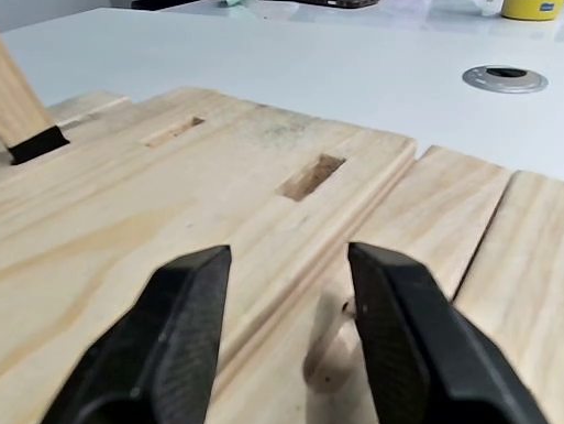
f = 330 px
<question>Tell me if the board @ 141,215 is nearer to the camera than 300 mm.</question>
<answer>yes</answer>
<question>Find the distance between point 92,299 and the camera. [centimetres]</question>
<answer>Roughly 10 cm.</answer>
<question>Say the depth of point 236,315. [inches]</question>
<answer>I'd estimate 4 in.</answer>
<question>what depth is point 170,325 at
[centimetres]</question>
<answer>Somewhere near 6 cm.</answer>
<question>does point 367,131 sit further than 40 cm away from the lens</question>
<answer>no</answer>
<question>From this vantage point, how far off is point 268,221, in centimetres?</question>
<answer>Point 268,221 sits about 12 cm away.</answer>
